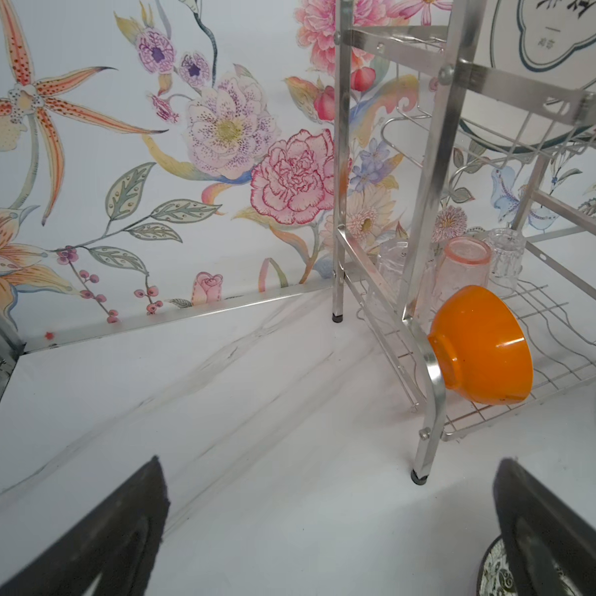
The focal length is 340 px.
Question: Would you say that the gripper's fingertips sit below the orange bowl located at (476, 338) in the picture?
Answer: Yes.

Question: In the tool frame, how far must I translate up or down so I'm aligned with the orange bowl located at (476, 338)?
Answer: Move the gripper 3.4 in down.

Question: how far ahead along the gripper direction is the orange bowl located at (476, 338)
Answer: Approximately 7.5 in.

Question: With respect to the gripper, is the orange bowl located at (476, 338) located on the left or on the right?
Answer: That's right.

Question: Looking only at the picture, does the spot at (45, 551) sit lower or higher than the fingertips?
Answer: In the picture, the spot at (45, 551) appears lower than the fingertips.

